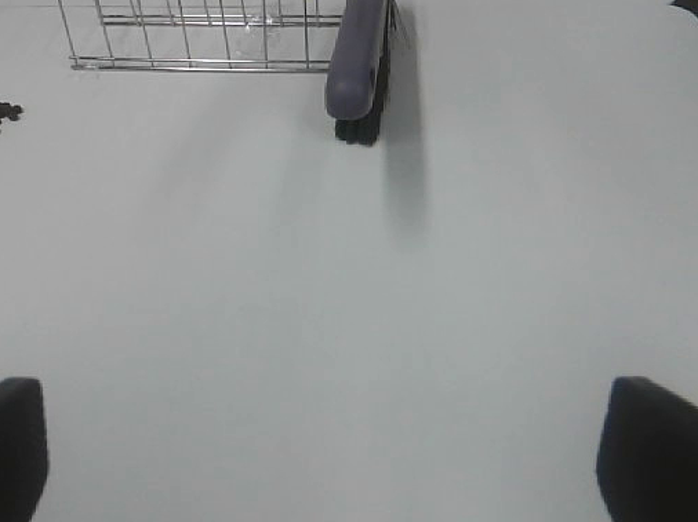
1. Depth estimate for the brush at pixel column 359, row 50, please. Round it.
Maybe 42 centimetres.
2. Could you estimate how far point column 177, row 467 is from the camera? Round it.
37 centimetres, roughly.
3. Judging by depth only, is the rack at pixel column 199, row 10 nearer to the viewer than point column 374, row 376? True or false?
false
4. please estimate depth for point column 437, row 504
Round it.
About 36 centimetres from the camera.
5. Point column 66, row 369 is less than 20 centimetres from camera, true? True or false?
false
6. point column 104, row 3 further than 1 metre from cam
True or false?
false
